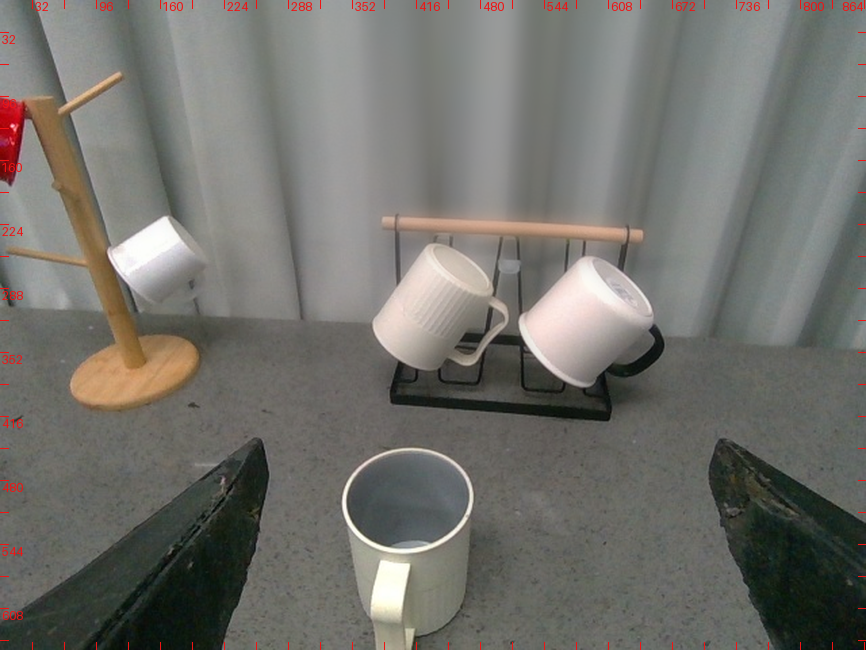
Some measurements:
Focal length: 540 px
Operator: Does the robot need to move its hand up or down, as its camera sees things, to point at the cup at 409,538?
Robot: down
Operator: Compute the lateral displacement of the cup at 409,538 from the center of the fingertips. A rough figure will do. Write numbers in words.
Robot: three centimetres left
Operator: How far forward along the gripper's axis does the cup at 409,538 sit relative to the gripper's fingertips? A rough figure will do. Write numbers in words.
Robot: twenty centimetres
